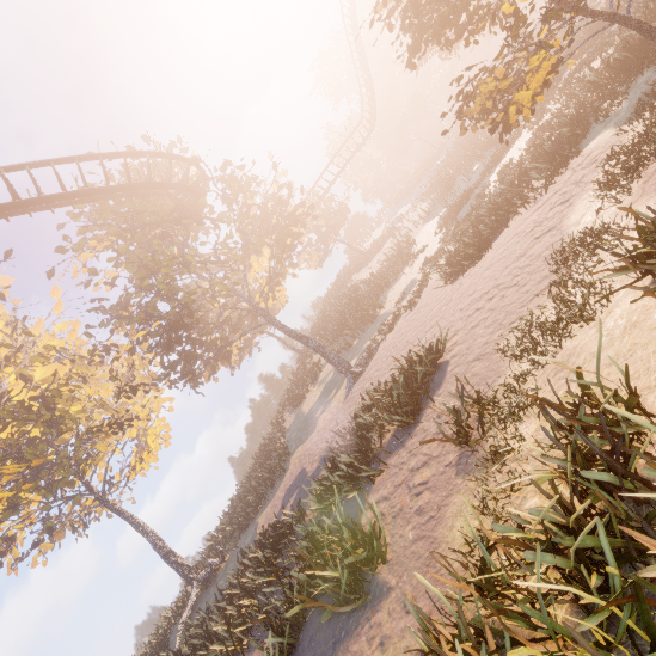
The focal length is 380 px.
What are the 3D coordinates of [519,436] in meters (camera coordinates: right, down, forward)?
(3.22, 1.85, 6.51)

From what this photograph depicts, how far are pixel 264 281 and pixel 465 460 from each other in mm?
23920

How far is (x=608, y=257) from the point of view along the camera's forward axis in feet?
27.0

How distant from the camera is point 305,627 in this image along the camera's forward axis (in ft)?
27.0

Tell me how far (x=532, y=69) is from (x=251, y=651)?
1577 cm

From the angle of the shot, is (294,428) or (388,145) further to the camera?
(388,145)

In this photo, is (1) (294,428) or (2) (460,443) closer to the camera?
(2) (460,443)

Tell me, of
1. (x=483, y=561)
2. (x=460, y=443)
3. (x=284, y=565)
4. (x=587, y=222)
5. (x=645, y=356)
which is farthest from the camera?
(x=284, y=565)

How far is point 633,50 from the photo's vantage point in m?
13.8

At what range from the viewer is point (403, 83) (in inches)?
2623

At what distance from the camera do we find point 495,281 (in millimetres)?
12511

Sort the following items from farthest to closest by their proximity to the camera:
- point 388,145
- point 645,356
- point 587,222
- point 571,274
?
point 388,145 > point 587,222 > point 571,274 > point 645,356

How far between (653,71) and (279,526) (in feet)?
64.3

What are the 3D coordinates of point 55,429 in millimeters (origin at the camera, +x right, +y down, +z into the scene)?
(-13524, 5064, 18219)

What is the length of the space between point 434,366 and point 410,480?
4.02m

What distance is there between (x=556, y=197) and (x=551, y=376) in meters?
8.19

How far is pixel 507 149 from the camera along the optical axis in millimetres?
24929

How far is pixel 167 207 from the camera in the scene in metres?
21.7

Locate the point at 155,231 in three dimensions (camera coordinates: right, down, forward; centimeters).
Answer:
(-1104, -614, 2436)

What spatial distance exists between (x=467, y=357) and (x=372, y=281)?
26.0m

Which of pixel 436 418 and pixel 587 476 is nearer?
pixel 587 476

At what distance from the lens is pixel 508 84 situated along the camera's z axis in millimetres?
8869

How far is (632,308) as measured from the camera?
6.34 meters
